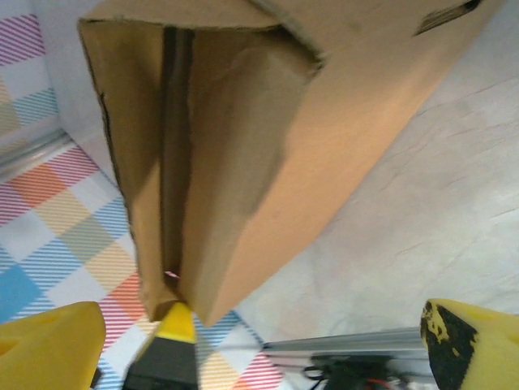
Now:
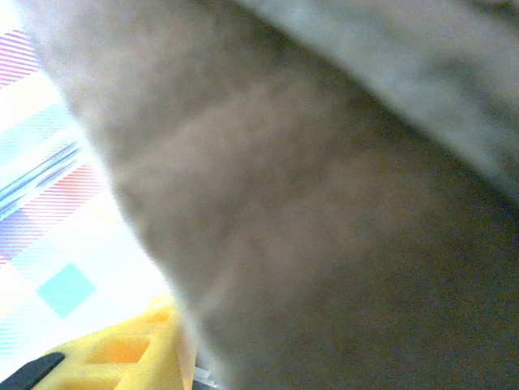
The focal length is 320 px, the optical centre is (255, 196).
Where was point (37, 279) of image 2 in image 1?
out of view
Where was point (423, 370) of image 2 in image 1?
on the gripper
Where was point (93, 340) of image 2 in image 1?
on the gripper
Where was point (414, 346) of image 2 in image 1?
on the gripper
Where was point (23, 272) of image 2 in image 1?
out of view
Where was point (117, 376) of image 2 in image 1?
on the gripper
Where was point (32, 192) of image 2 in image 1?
out of view
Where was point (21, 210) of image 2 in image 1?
out of view
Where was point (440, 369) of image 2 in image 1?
on the gripper
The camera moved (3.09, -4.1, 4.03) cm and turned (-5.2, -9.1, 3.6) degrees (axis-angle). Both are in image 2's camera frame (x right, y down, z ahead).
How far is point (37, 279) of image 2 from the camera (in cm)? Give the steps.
Same point in image 1: out of view, so can't triangulate
Depth ≈ 68.0 cm
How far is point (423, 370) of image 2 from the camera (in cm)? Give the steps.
Same point in image 1: it moves with the camera, so can't triangulate
Depth ≈ 5.9 cm
